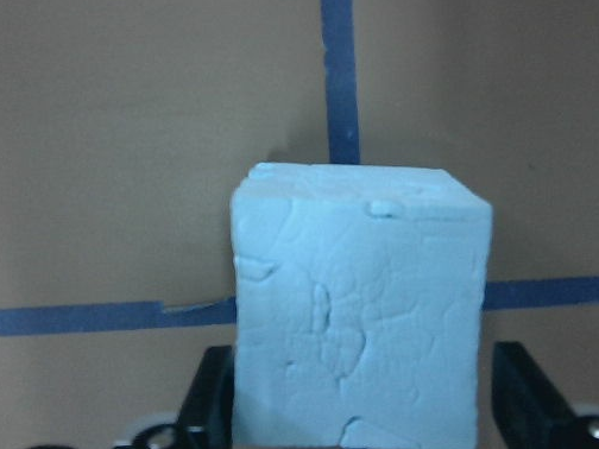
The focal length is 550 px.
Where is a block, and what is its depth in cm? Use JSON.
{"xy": [359, 259], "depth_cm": 12.3}
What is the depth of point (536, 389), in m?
0.124
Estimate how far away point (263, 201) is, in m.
0.122
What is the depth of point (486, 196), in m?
0.181
